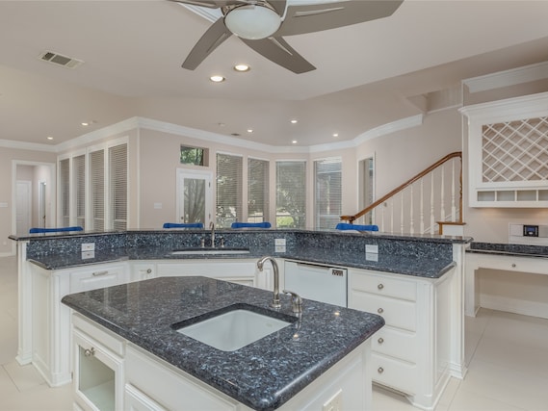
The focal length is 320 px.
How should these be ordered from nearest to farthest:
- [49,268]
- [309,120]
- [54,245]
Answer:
[49,268]
[54,245]
[309,120]

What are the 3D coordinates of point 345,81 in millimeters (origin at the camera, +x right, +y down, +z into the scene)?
(721, -1265, 3263)

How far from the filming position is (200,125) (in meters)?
5.90

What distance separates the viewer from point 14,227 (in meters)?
7.36

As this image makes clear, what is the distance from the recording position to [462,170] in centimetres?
400

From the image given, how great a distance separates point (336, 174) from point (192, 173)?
3.52 metres

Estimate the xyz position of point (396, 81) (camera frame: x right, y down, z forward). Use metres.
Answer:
(1.43, -1.46, 3.78)

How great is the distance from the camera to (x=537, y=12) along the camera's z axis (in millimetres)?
2201

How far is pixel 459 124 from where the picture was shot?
4.93 m

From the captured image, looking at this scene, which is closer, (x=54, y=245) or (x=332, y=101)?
(x=54, y=245)

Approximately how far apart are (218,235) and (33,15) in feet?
7.51

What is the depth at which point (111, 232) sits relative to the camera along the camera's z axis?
3.10 meters

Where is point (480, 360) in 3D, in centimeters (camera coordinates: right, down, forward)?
(170, 128, 269)

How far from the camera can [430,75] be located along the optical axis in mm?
3652

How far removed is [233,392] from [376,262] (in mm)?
1870

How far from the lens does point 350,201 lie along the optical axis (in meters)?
7.36

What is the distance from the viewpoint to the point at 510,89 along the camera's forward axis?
12.3 ft

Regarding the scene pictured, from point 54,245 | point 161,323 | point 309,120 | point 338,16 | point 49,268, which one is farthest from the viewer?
point 309,120

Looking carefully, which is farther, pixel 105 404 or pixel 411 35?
pixel 411 35

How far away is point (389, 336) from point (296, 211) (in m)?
6.14

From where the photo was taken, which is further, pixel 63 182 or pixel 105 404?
pixel 63 182

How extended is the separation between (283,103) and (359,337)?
4108mm

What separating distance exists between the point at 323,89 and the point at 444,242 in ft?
6.67
